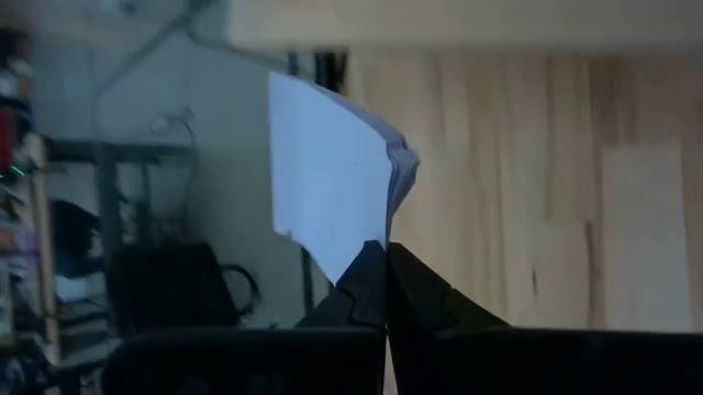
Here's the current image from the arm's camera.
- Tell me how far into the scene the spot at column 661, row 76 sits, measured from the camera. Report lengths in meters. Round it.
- About 0.22 meters from the camera.
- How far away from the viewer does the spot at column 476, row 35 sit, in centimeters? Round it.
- Its depth is about 30 centimeters.
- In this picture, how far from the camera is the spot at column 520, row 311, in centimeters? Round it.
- The spot at column 520, row 311 sits about 29 centimeters away.
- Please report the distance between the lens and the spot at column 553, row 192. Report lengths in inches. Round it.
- Looks like 11 inches.
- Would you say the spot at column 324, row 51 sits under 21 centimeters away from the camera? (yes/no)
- no
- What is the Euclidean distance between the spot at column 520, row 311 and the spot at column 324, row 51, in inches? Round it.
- That's roughly 13 inches.
